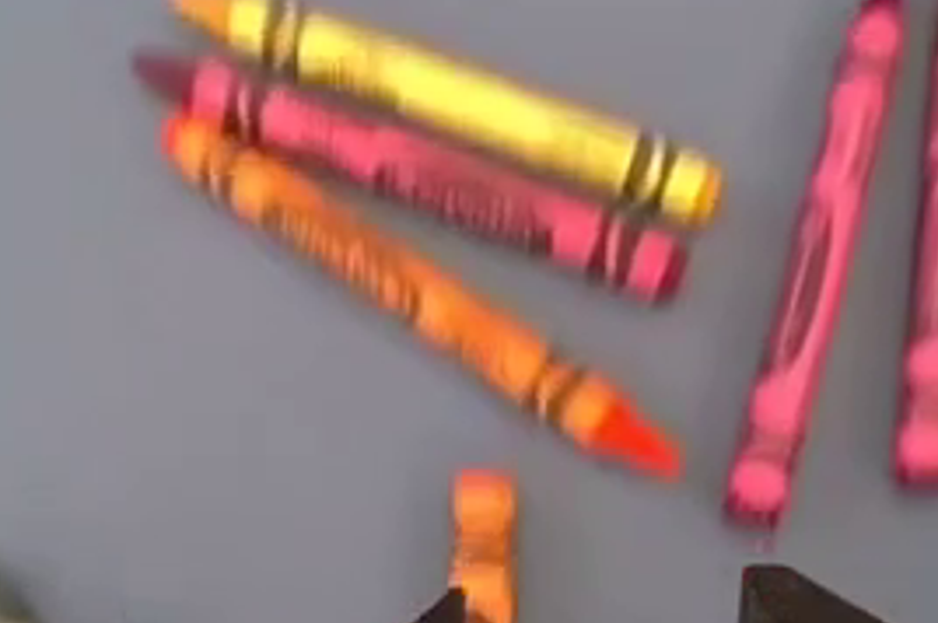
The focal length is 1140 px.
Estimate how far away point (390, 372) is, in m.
0.171
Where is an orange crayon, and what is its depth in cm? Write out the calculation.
Position in the image: (271, 197)
Endpoints: (166, 126), (680, 471)
Size in the image = sqrt((680 - 166)**2 + (471 - 126)**2) = 619 px
Actual size ~ 9.3 cm
Depth = focal length * actual size / size in the image = 1140 * 9.3 / 619 = 17.1 cm
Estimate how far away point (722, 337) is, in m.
0.170
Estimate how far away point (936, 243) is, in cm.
16.6
